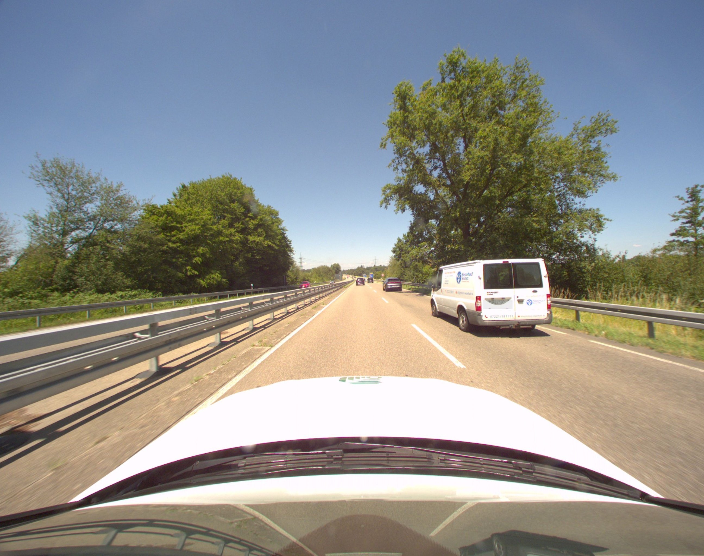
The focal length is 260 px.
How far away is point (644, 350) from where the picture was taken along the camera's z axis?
17.0ft

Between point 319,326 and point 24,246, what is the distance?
21.6 metres

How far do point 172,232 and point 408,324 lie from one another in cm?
2779

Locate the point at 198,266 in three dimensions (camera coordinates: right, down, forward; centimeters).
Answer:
(-1580, -100, 2624)

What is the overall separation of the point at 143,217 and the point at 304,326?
24181mm

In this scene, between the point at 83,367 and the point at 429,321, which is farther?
the point at 429,321

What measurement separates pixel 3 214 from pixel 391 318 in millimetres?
29150

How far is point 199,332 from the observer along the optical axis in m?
5.26

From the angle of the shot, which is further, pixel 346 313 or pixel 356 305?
pixel 356 305

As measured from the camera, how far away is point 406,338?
21.5 ft

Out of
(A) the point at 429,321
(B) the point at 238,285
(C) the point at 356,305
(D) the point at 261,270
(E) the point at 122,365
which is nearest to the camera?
(E) the point at 122,365

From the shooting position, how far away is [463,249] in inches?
809

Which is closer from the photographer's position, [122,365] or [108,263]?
[122,365]

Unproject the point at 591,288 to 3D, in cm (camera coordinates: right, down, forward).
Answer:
(1787, 91, 2005)

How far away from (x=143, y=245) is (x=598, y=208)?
32591 mm

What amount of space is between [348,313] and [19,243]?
21299mm

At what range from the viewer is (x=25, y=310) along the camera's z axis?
12.7 meters

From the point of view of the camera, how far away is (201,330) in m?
5.34

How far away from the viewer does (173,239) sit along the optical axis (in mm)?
24726

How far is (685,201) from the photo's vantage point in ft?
106

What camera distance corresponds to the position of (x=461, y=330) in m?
7.49

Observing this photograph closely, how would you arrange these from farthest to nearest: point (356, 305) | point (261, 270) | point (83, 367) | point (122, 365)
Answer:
point (261, 270)
point (356, 305)
point (122, 365)
point (83, 367)

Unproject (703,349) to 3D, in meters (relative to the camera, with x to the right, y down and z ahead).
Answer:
(6.31, 1.31, 4.80)
